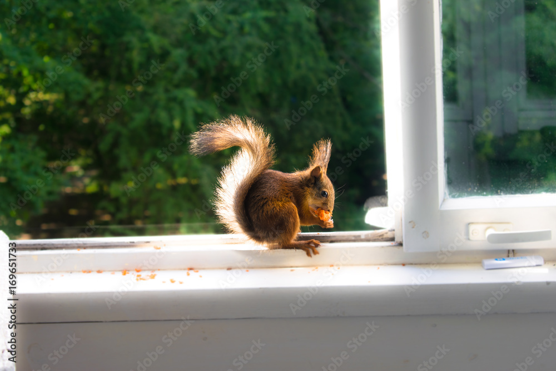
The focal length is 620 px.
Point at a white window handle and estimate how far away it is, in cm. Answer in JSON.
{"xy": [517, 236], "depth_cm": 98.5}
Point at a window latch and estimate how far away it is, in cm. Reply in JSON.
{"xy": [505, 233], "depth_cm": 98.3}
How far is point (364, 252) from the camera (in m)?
1.035
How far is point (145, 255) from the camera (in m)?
1.047
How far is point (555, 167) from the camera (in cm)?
104.0
